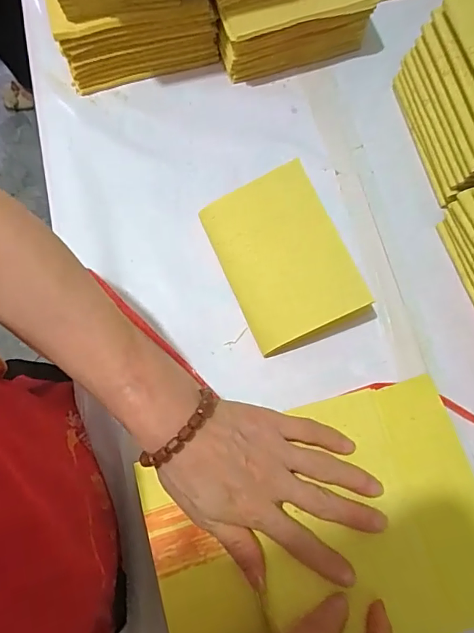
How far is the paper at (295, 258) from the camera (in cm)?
44.7
